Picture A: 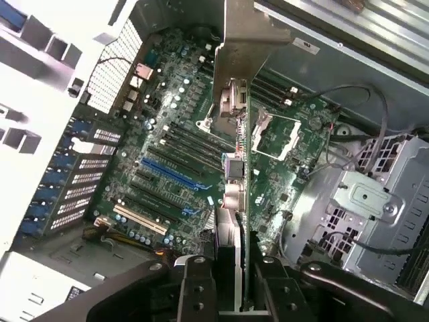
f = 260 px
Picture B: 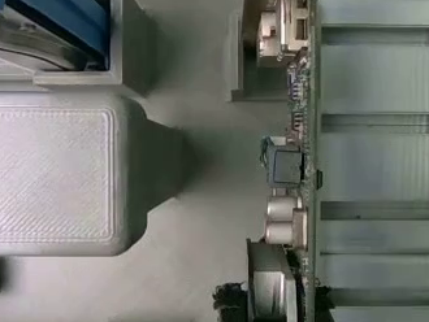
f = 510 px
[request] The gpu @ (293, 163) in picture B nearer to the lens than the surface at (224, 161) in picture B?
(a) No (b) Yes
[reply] b
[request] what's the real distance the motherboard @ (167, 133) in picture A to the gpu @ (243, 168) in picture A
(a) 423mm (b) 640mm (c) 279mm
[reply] c
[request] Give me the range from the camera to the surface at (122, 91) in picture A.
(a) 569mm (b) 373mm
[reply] b
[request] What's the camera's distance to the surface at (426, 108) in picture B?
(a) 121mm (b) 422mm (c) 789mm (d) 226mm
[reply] d
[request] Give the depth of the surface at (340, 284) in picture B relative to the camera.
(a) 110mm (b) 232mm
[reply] b
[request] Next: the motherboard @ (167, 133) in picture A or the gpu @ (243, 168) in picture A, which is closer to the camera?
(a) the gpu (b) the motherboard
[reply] a
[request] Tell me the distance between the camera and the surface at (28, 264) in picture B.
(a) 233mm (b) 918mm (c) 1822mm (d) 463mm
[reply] a
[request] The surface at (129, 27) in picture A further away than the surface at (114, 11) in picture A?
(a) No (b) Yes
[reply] b
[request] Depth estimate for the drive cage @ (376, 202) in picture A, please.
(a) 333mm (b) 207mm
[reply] a
